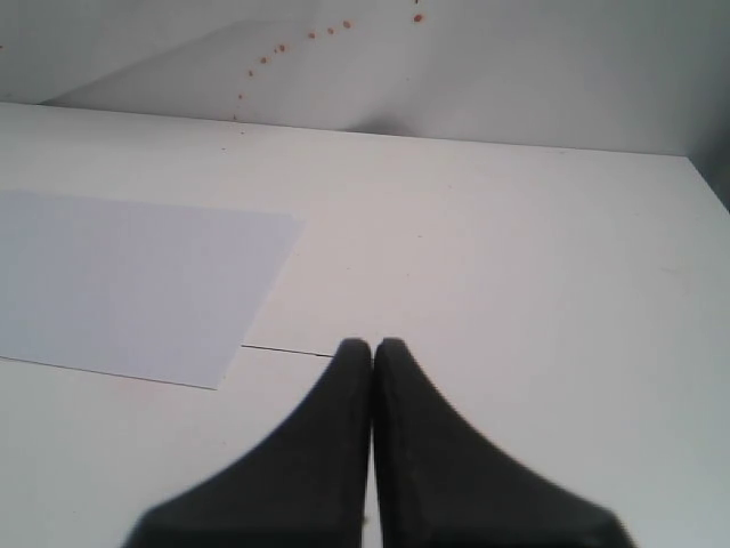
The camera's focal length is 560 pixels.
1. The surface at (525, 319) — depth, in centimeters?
Depth: 41.3 cm.
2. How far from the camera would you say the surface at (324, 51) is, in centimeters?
Around 65.3 cm.
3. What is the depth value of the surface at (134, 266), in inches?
Approximately 17.7 in.
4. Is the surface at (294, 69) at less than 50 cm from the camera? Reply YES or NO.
NO
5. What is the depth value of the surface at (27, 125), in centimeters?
The depth is 68.2 cm.
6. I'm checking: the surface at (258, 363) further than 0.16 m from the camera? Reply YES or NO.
YES
